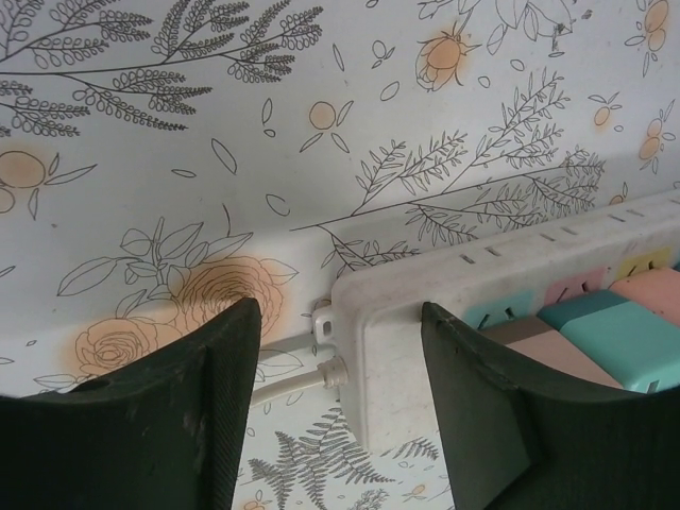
Query: Please tell me the depth of the spot at pixel (517,67) as seen from the camera. I need it in millimeters. Number only.
Result: 159
Query: what is distance of the spot at pixel (391,362) to the camera
I need it in millimeters. Number only.
Result: 158
Query: Compare the spot at pixel (16,97) with the spot at pixel (504,408): which one is closer to the camera?
Result: spot at pixel (504,408)
Query: For this image, determine the depth of the spot at pixel (304,58). I need it in millimeters. Number only.
Result: 130
Query: how far the spot at pixel (504,408) from the spot at pixel (391,362)
I need it in millimeters. Number only.
Result: 90
Query: Find the depth of the spot at pixel (170,457). I need it in millimeters. Number only.
Result: 73
